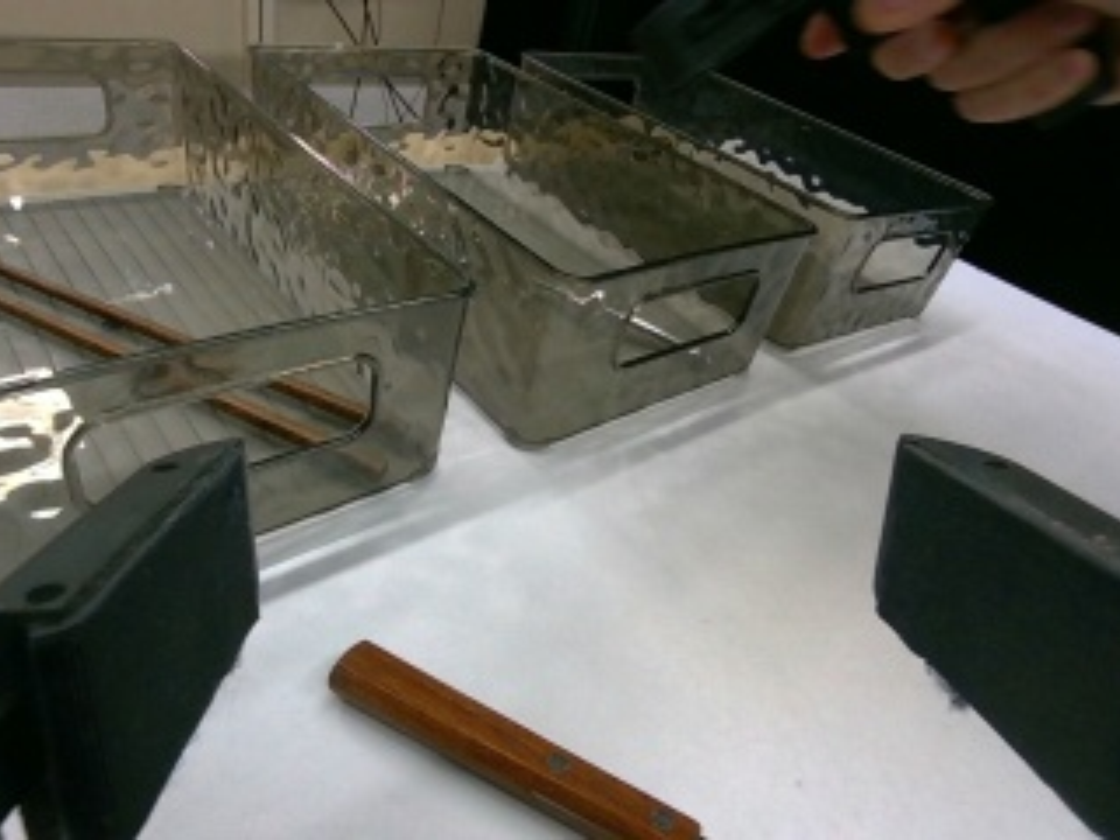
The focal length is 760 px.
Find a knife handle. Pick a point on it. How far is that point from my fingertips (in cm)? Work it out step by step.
Where the fingertips would meet: pixel (572, 470), depth ≈ 11.4 cm
Knife handle: pixel (376, 680), depth ≈ 19.4 cm
Ahead = object depth − fingertip depth = 19.4 − 11.4 = 8.0 cm
Right of the fingertips ≈ -4.3 cm
Down from the fingertips ≈ 5.9 cm
Distance = √(ahead² + right² + down²) = √(8.0² + (-4.3)² + 5.9²) = 10.8 cm
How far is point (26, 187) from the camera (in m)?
0.369
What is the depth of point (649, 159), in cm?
40.8
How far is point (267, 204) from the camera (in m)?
0.335
